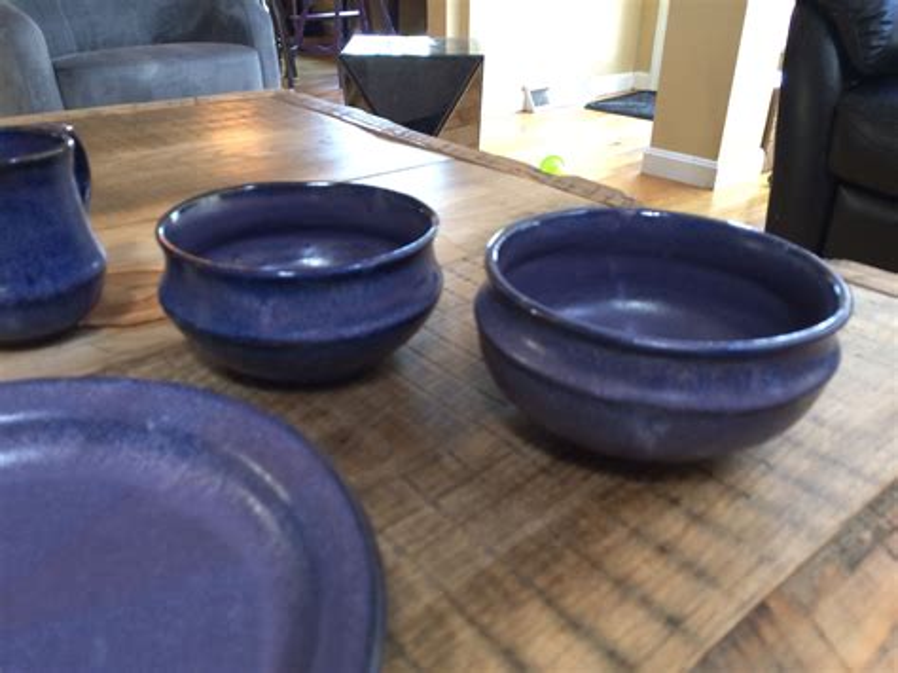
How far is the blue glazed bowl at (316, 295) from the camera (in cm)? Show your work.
Edge pixels: (158, 284), (442, 282)
True span ≈ 15.3 cm
Span in the image = √((442 − 158)² + (284 − 282)²) = 284 px
Focal length ≈ 780 px
Distance from the camera = focal length × true span ÷ span in the image = 780 × 15.3 ÷ 284 = 42.0 cm
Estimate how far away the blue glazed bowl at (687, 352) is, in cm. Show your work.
Edge pixels: (475, 314), (852, 314)
True span ≈ 18.1 cm
Span in the image = 852 − 475 = 377 px
Distance from the camera = focal length × true span ÷ span in the image = 780 × 18.1 ÷ 377 = 37.4 cm
